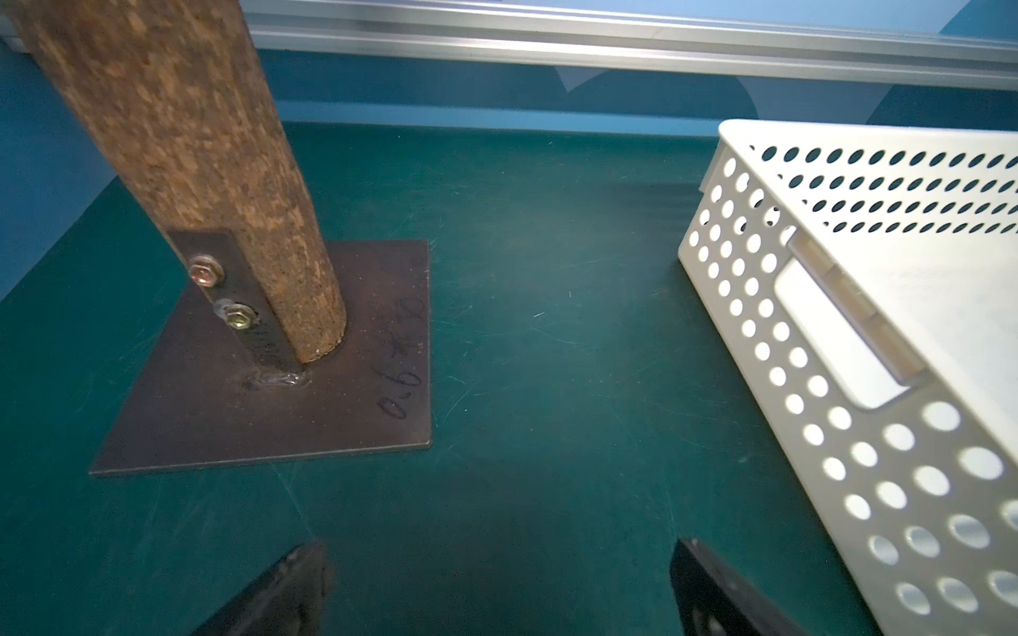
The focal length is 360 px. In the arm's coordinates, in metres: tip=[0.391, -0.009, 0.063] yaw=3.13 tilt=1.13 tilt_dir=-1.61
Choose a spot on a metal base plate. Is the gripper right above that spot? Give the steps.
Metal base plate: at (199, 416)
Spot straight below the gripper: (494, 578)
Gap right in the picture ≈ -0.135 m
Gap up in the picture ≈ 0.057 m
Picture right, in the arm's axes = (cos(yaw), sin(yaw)) = (cos(3.13), sin(3.13)) = (-1.000, 0.012)
Picture up, in the arm's axes = (-sin(yaw), cos(yaw)) = (-0.012, -1.000)
Move = gap right × picture right + gap up × picture up = -0.135 × (-1.000, 0.012) + 0.057 × (-0.012, -1.000) = (0.134, -0.059) m
Goal = tip + move = (0.391, -0.009) + (0.134, -0.059) = (0.525, -0.068) m
Length of the move = √(0.134² + (-0.059)²) = 0.146 m
Lined up (within 0.02 m)? 0.146 ≥ 0.02, so no
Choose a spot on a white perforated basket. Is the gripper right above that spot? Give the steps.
White perforated basket: at (892, 253)
Spot straight below the gripper: (494, 578)
Gap right in the picture ≈ 0.292 m
Gap up in the picture ≈ 0.195 m
Picture right, in the arm's axes = (cos(yaw), sin(yaw)) = (cos(3.13), sin(3.13)) = (-1.000, 0.012)
Picture up, in the arm's axes = (-sin(yaw), cos(yaw)) = (-0.012, -1.000)
Move = gap right × picture right + gap up × picture up = 0.292 × (-1.000, 0.012) + 0.195 × (-0.012, -1.000) = (-0.294, -0.191) m
Goal = tip + move = (0.391, -0.009) + (-0.294, -0.191) = (0.097, -0.200) m
Length of the move = √((-0.294)² + (-0.191)²) = 0.351 m
Lined up (within 0.02 m)? 0.351 ≥ 0.02, so no
